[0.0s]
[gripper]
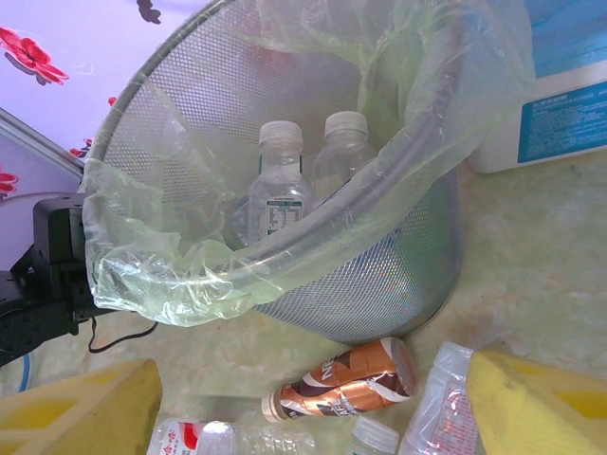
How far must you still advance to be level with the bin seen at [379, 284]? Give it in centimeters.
14.8cm
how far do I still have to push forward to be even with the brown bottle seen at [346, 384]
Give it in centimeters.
18.0cm
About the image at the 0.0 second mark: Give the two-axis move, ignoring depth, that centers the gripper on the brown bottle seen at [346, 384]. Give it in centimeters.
right 3.6cm / down 20.2cm
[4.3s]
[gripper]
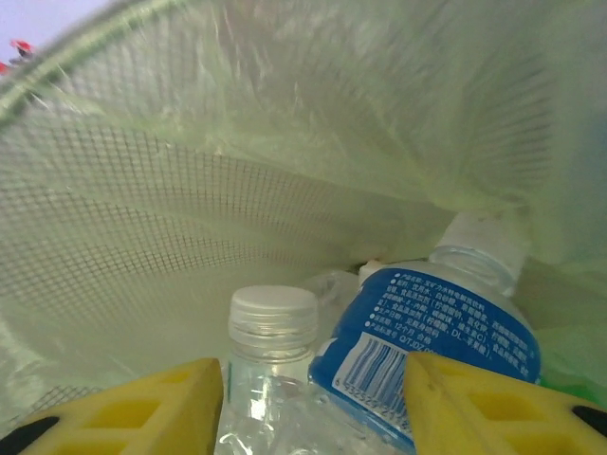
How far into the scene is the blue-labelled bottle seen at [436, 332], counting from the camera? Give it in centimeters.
11.2cm
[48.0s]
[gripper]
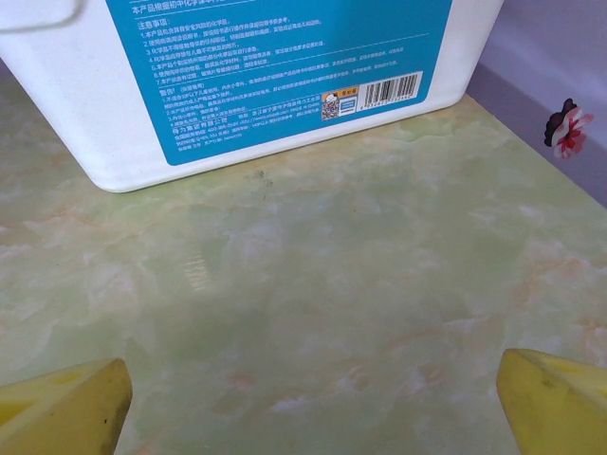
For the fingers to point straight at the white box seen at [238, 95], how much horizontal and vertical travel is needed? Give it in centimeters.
left 3.9cm / up 5.3cm
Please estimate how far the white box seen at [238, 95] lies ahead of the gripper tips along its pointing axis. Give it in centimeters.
14.8cm
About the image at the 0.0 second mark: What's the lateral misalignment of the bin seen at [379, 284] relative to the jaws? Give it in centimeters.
right 4.9cm
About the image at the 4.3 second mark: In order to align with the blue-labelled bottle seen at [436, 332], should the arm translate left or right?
right
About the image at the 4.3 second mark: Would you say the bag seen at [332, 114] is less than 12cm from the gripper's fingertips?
yes
